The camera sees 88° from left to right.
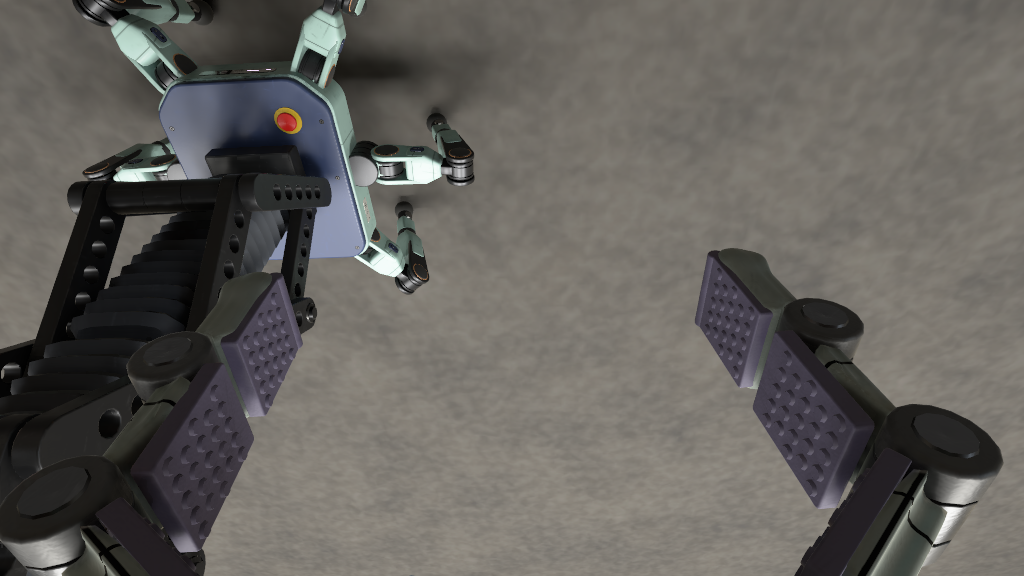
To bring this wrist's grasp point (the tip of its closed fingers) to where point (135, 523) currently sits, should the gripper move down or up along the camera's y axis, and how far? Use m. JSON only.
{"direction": "down", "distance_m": 0.031}

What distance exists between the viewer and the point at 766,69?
1151 mm

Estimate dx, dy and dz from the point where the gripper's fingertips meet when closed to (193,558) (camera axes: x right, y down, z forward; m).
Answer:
(-0.329, 0.280, 0.415)

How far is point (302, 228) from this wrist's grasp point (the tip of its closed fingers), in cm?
85.9

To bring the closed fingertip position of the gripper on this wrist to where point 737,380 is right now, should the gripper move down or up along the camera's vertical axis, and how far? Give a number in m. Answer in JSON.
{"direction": "down", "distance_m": 0.020}

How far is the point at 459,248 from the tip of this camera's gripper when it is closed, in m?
1.328

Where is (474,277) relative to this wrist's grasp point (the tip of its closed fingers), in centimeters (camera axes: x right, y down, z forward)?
(-10.4, -3.2, 137.8)

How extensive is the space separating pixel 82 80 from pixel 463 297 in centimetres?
102.5

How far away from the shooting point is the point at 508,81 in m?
1.175

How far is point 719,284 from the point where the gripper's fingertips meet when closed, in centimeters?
5.5

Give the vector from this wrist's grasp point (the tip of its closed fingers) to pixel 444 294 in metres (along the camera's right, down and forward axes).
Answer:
(-0.195, 0.017, 1.419)

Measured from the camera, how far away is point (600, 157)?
4.212 ft

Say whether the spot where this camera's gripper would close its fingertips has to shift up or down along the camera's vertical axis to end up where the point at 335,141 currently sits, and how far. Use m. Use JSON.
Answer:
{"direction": "up", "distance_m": 0.266}

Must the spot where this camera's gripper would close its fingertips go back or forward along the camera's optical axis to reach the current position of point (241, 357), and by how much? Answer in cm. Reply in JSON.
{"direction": "back", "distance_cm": 3.0}

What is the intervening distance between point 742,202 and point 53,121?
5.497ft

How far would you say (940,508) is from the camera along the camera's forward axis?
79 millimetres

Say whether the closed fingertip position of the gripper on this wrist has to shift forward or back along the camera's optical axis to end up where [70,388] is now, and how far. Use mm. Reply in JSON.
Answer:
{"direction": "forward", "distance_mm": 411}

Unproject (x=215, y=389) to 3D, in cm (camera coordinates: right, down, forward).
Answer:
(-5.5, 1.9, 9.8)

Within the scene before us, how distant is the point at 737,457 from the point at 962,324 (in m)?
0.856

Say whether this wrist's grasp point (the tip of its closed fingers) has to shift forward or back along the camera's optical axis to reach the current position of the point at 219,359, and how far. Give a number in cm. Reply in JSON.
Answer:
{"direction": "back", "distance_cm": 2.7}
